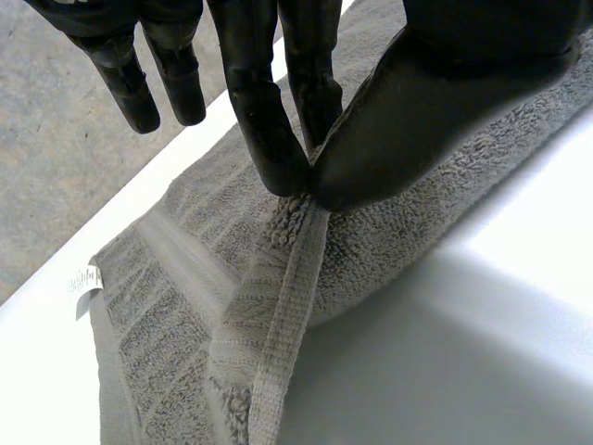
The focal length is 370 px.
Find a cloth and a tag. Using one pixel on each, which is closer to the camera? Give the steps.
Cloth: at (219, 278), depth ~ 23.2 cm
Tag: at (85, 280), depth ~ 33.8 cm
Comparison: 23.2 < 33.8
Answer: cloth
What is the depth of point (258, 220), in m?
0.256
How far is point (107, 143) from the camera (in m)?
0.627
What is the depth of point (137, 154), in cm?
65.7
